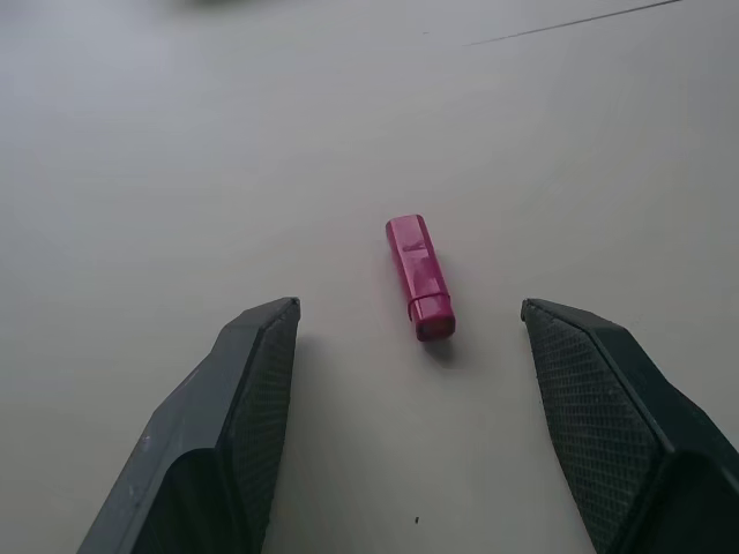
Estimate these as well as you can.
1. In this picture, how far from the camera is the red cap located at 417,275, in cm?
10.0 cm.
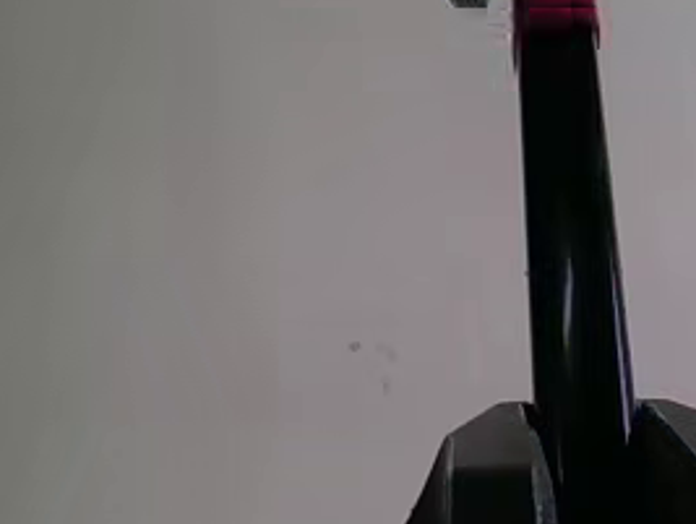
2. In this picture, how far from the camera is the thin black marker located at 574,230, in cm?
9.8 cm.
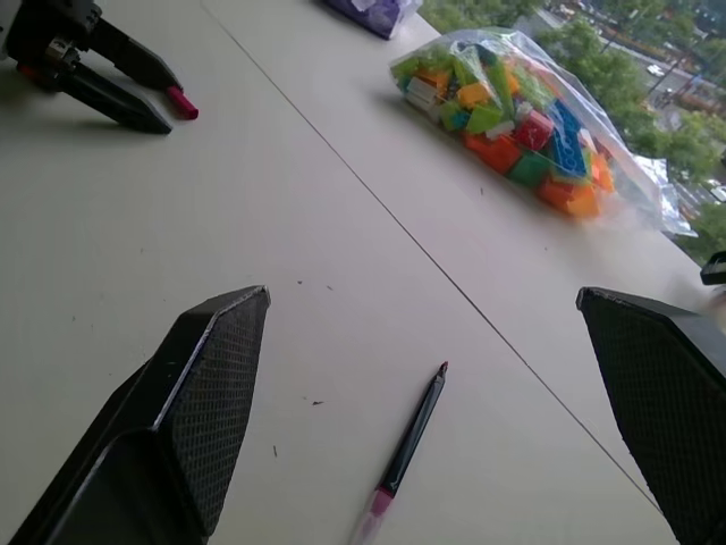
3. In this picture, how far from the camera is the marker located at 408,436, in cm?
25.5 cm.
